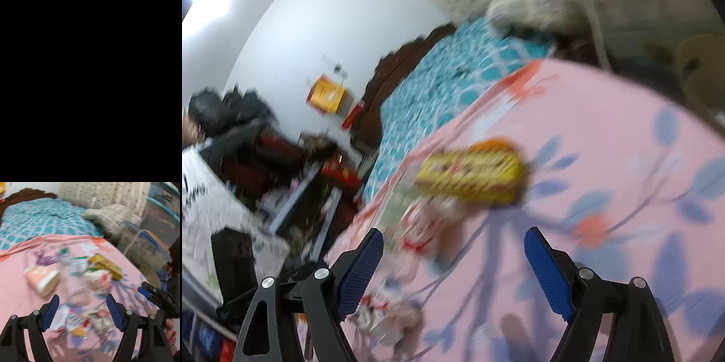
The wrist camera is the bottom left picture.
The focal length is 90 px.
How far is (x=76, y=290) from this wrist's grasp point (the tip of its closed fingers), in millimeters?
116

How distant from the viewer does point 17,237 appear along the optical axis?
1.108 feet

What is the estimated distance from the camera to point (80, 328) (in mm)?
160

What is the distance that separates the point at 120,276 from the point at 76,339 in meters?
0.253

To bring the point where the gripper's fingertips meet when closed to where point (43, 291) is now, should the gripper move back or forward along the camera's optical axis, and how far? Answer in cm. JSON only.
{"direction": "forward", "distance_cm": 4.2}

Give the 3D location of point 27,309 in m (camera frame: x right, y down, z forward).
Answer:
(-0.152, 0.093, 0.152)

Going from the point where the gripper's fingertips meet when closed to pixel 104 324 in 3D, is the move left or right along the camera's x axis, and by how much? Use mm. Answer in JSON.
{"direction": "right", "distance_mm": 42}

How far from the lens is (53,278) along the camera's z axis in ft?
0.639

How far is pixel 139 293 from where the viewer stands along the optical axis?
307 mm

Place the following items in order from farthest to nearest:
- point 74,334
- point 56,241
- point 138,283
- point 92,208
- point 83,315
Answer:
1. point 92,208
2. point 56,241
3. point 138,283
4. point 83,315
5. point 74,334

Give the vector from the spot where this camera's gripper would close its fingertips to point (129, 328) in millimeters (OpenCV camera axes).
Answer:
(42, 4, -78)

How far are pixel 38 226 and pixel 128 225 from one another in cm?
69.4

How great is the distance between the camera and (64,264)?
11.82 inches

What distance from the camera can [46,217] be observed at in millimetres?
718

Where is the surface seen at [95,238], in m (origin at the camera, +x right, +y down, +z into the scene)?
(0.039, -0.222, 0.536)

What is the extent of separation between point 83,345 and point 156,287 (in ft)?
1.992

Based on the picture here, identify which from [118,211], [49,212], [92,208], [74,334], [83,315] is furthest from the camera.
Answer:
[92,208]

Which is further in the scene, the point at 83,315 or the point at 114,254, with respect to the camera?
the point at 114,254

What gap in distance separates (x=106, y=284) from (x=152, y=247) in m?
0.505

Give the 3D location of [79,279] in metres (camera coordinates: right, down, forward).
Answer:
(-0.033, 0.023, 0.271)

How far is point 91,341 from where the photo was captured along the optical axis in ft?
0.500

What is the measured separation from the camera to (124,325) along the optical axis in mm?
57

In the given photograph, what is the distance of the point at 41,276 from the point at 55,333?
0.456ft

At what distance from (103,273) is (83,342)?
185 millimetres

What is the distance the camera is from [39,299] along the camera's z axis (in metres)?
0.183

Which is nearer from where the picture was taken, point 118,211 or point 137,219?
point 137,219

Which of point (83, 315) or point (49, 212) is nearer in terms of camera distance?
point (83, 315)
